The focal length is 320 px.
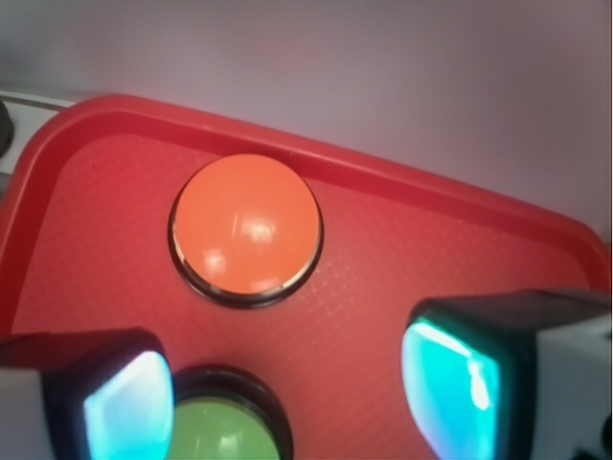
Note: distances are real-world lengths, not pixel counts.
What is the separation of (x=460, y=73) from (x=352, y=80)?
0.051 m

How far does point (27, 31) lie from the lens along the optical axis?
162 mm

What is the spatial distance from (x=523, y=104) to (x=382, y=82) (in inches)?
2.83

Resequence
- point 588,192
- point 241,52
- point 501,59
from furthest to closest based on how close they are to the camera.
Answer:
point 588,192, point 241,52, point 501,59

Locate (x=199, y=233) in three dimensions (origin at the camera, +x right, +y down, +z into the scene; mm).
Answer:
(-44, -1, 152)

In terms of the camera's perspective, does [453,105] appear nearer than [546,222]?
Yes

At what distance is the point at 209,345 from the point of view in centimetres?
17.4

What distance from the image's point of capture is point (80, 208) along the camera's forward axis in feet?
0.581

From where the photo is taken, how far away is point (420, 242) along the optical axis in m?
0.202

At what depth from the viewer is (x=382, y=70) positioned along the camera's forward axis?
0.152 meters

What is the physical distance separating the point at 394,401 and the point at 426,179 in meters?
0.137

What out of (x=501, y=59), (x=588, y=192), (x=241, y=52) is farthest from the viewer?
(x=588, y=192)

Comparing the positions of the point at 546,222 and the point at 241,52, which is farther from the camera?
the point at 546,222

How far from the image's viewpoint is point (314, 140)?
7.65 inches

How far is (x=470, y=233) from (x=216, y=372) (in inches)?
7.16

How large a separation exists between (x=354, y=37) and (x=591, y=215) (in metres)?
0.208

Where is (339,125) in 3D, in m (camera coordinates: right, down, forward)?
(0.029, -0.065, 0.186)

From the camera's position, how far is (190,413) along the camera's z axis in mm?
140

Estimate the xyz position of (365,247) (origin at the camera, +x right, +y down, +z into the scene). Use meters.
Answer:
(0.046, 0.008, 0.197)

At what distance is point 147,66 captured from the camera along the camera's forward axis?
174 mm

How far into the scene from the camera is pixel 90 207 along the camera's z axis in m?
0.178

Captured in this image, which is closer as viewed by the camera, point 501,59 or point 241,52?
point 501,59

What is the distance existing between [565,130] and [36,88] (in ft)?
1.050
